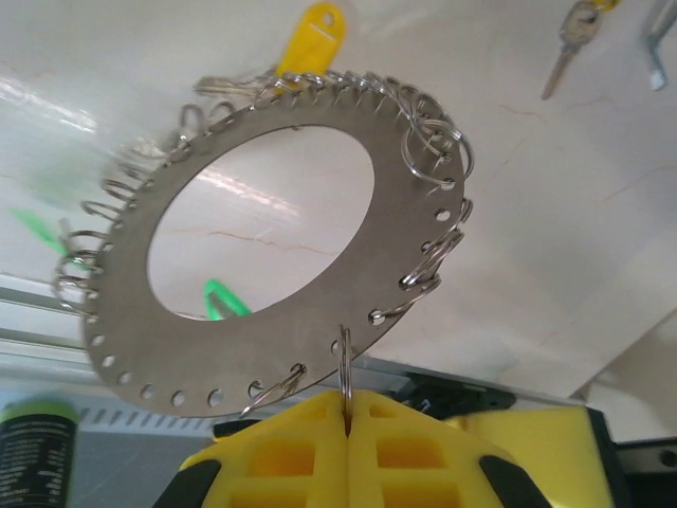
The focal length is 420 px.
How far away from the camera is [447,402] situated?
447mm

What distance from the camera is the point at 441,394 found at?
0.445m

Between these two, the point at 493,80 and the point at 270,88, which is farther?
the point at 493,80

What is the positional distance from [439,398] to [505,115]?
304 millimetres

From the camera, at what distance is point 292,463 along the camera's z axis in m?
0.074

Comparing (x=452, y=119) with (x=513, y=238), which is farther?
(x=513, y=238)

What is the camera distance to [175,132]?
0.199m

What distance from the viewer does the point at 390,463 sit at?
73 mm

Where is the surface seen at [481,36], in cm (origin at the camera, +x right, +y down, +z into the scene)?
(7.7, -11.7, 22.2)

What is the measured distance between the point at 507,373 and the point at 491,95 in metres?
0.357

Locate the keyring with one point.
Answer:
[116, 318]

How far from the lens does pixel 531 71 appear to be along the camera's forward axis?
24.6 cm

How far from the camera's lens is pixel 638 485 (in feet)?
0.493

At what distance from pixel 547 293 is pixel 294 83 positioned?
33.6 cm

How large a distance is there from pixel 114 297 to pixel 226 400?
0.072 meters

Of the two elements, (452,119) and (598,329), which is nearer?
(452,119)

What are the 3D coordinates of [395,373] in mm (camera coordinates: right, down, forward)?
(54, 116, 403)

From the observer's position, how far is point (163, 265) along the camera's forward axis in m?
0.241
